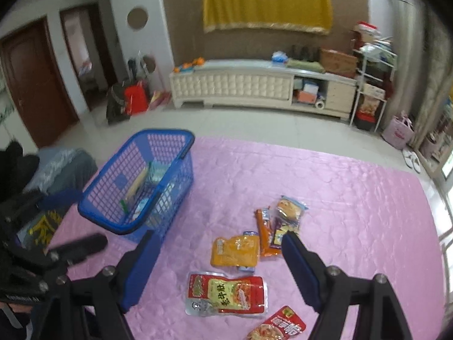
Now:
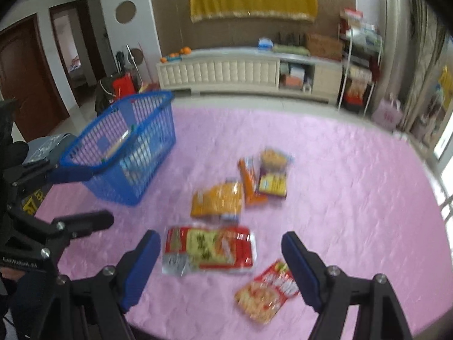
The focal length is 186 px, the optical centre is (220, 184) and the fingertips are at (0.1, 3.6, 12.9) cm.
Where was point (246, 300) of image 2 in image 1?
[256, 338]
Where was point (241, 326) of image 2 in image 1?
out of view
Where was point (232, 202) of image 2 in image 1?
[249, 256]
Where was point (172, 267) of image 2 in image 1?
[195, 309]
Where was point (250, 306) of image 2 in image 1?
out of view
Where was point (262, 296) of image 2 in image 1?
[269, 335]
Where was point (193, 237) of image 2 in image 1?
[213, 286]
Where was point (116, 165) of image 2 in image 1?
[142, 225]
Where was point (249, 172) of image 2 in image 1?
[265, 223]
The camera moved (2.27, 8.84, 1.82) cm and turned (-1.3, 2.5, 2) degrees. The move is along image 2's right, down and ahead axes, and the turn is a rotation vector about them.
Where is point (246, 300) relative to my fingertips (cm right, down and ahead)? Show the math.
Same point in image 1: (256, 338)
Lens distortion: too large to triangulate
Depth ≈ 20.4 cm
Right of the camera ≈ 3.4 cm
Down from the camera ≈ 15.0 cm
From the fingertips = (right, down, depth) - fingertips = (3.4, 15.0, 20.4) - (0.1, 3.6, 12.9) = (3.3, 11.4, 7.5) cm
Would the fingertips close on that exact spot? no
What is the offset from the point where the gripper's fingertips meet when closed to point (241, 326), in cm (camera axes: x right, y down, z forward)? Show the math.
Same point in image 1: out of view, so can't triangulate
Depth ≈ 19.1 cm
Right of the camera ≈ 2.8 cm
Down from the camera ≈ 18.6 cm
From the fingertips = (right, down, depth) - fingertips = (2.8, 18.6, 19.1) - (0.1, 3.6, 12.9) = (2.7, 15.0, 6.2) cm
Would the fingertips close on that exact spot? no
